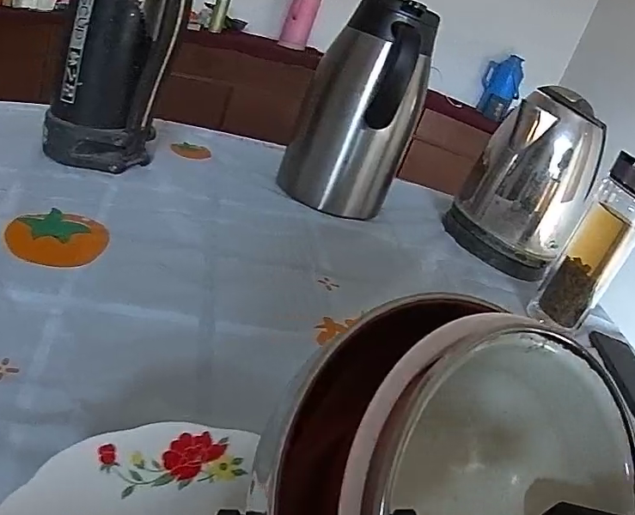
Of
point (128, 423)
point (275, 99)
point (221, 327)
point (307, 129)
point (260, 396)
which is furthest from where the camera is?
point (275, 99)

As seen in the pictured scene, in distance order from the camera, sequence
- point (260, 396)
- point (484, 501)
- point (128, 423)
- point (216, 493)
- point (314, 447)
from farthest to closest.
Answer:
1. point (260, 396)
2. point (128, 423)
3. point (216, 493)
4. point (484, 501)
5. point (314, 447)

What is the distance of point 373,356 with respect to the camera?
0.12m

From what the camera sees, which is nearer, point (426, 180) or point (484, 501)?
point (484, 501)

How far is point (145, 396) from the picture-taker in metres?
0.28

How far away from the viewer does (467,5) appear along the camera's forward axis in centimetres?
239.4

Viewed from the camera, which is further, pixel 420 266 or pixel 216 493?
pixel 420 266

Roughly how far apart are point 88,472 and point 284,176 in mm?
468

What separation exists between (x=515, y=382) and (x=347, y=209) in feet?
1.50

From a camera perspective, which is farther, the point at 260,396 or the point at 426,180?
the point at 426,180

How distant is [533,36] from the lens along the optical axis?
2.49 metres

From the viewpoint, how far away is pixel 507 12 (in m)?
2.42

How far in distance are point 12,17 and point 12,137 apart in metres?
1.75

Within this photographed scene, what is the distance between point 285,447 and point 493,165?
61.5cm

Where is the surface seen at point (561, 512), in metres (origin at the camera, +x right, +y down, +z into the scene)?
(0.079, 0.077, 0.140)

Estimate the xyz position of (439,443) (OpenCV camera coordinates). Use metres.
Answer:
(0.037, 0.054, 0.148)

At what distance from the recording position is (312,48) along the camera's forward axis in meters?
2.41

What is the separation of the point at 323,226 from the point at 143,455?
0.39 metres

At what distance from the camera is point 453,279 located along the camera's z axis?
563mm

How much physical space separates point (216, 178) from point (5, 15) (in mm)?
1920

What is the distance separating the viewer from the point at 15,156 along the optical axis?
505mm

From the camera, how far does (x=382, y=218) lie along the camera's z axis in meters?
0.65

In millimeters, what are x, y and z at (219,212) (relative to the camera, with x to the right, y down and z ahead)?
(-95, -46, 516)
